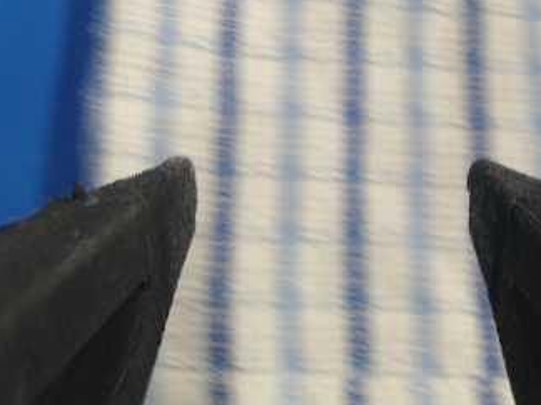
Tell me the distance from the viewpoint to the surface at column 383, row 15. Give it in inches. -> 9.3 inches
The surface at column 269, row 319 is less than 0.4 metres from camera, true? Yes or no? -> yes
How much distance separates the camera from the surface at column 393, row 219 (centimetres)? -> 22.5 centimetres
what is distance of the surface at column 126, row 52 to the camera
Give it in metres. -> 0.227 metres
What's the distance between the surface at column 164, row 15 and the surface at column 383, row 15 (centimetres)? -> 4.9 centimetres
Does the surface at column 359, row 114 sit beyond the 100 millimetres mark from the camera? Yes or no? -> yes
